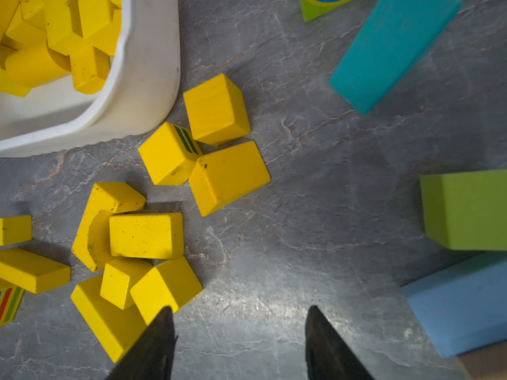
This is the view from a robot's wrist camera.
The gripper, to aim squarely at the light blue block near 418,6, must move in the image up.
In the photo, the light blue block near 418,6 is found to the right of the gripper.
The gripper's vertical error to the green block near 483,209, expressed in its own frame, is 0.036 metres up.
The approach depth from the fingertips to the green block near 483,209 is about 0.022 metres.
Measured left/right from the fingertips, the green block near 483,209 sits 0.099 metres to the right.
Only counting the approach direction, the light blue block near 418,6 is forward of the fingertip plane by 0.061 metres.
